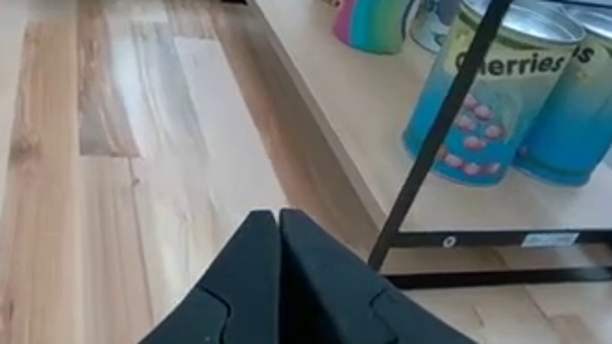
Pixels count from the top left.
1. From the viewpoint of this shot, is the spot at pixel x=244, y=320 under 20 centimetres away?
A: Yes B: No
A
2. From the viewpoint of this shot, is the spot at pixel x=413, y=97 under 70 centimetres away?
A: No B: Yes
B
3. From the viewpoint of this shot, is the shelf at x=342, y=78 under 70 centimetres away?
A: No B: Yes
B
